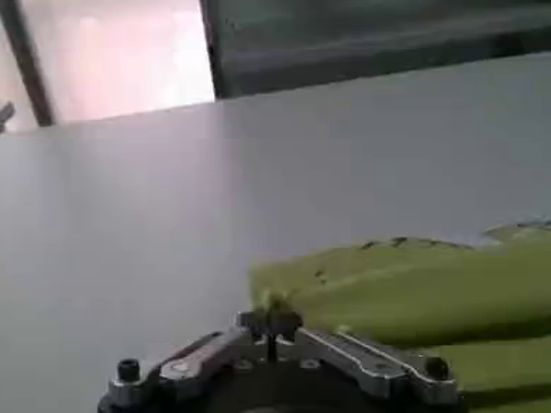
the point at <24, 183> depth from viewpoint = 46 centimetres
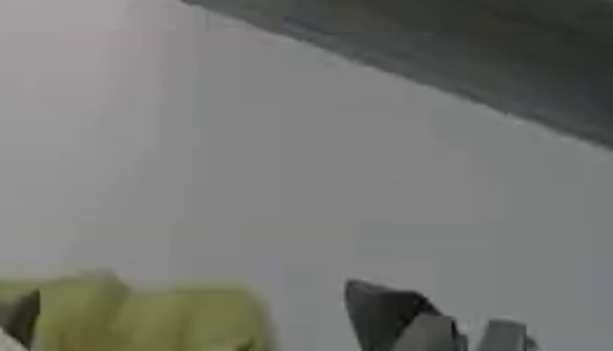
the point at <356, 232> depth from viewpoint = 30 centimetres
